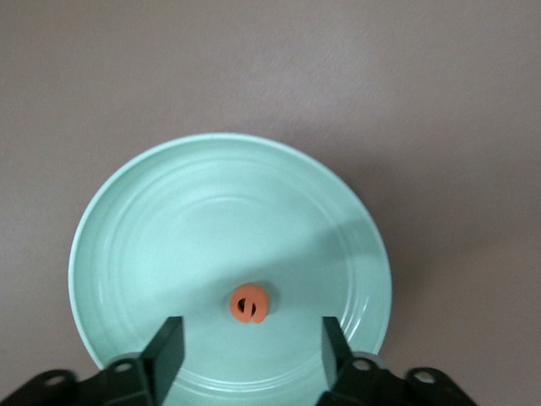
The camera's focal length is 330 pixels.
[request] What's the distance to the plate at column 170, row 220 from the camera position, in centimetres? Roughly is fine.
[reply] The plate at column 170, row 220 sits about 21 cm away.
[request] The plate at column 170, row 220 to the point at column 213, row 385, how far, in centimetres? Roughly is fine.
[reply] Somewhere around 12 cm.
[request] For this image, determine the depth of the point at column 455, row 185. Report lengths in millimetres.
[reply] I'd say 201 mm.
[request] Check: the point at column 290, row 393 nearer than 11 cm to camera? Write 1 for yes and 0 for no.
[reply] 0
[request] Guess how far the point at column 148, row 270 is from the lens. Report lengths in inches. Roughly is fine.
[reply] Its depth is about 8 in.
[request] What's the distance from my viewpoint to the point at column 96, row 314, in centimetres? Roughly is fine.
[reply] Looks like 21 cm.
